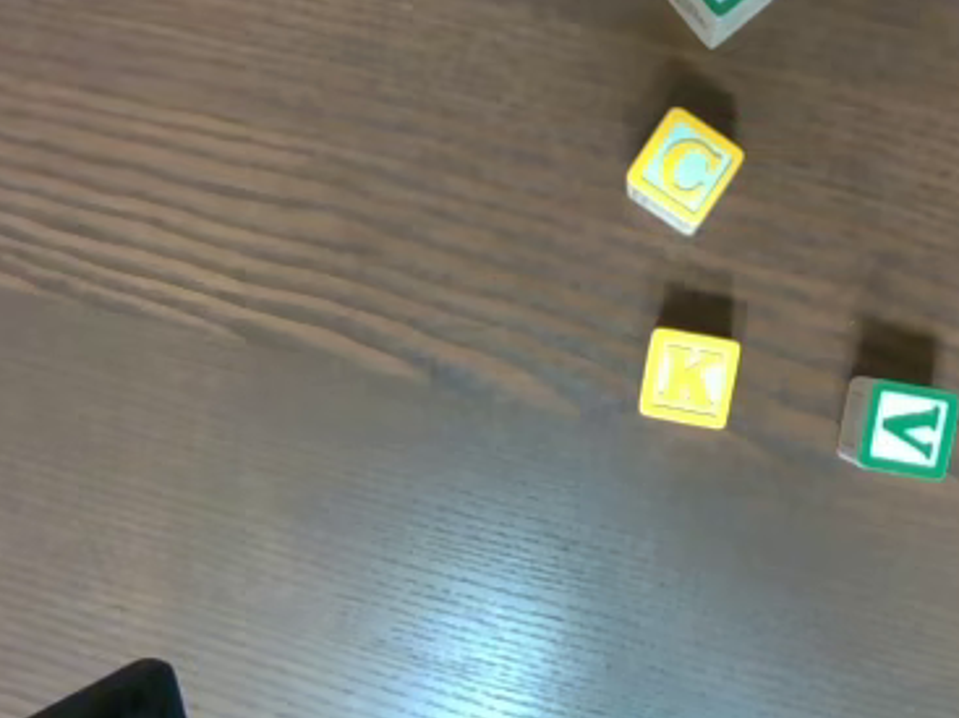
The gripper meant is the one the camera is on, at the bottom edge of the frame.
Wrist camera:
Input: Gripper needs to face the yellow-faced cube at (680, 173). What's the shift across and up/down? I need it in cm. Number only. Use signs: + is right and down.
Output: (3.2, -1.8)
Input: what is distance of the yellow-faced cube at (680, 173) to the camera
I need it in cm. Number only.
Output: 28.5
